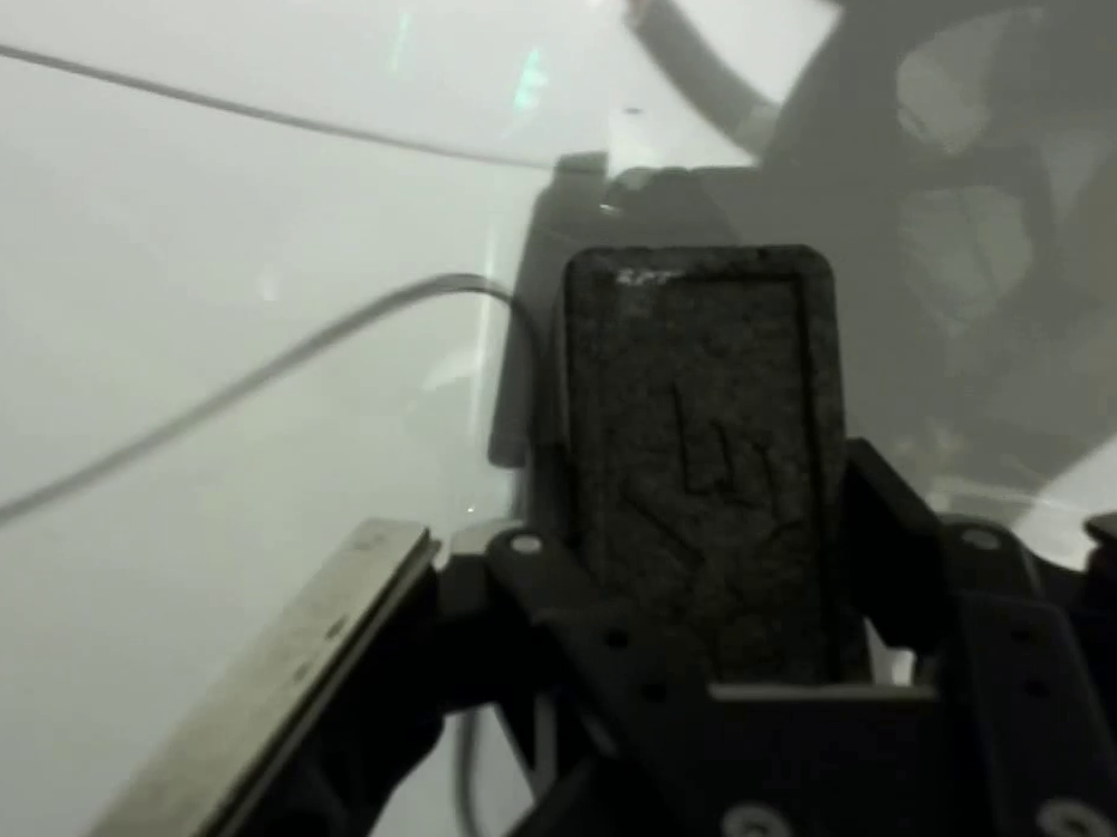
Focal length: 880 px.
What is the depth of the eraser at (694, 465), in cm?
15.5
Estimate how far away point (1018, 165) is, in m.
0.20
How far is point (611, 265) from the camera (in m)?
0.16
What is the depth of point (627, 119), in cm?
19.2
